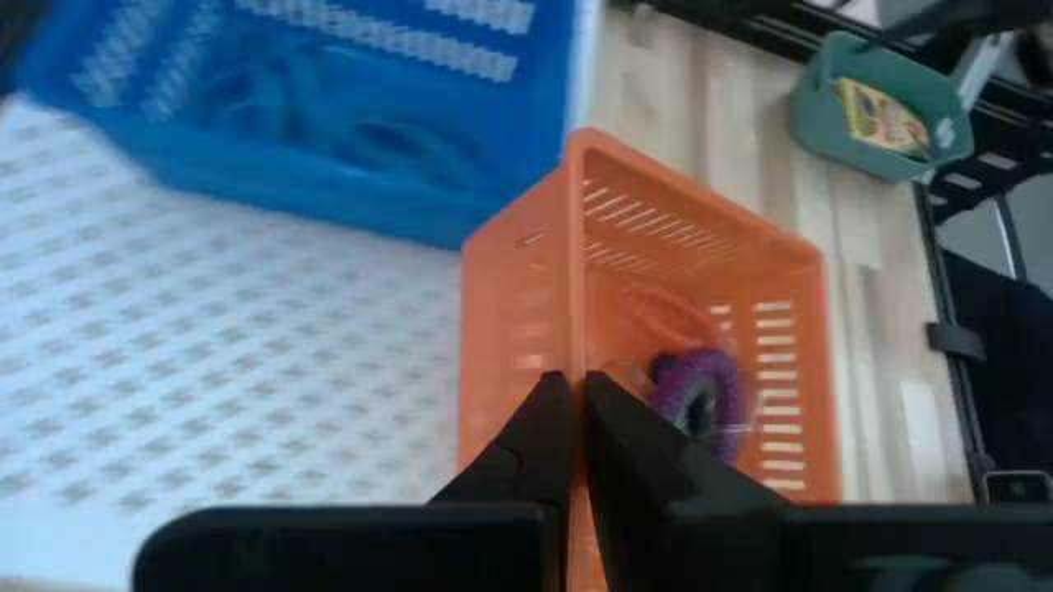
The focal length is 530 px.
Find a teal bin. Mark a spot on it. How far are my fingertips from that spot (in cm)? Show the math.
Where the fingertips would meet: pixel (579, 394), depth ≈ 11.0 cm
Teal bin: pixel (912, 83), depth ≈ 51.0 cm
Ahead = object depth - fingertip depth = 51.0 - 11.0 = 40.0 cm
Right of the fingertips ≈ 36.0 cm
Down from the fingertips ≈ -23.1 cm
Straight-line distance = √(ahead² + right² + down²) = √(40.0² + 36.0² + (-23.1)²) = 58.6 cm
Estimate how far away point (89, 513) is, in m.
0.264
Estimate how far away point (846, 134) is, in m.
0.478
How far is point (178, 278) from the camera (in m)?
0.317
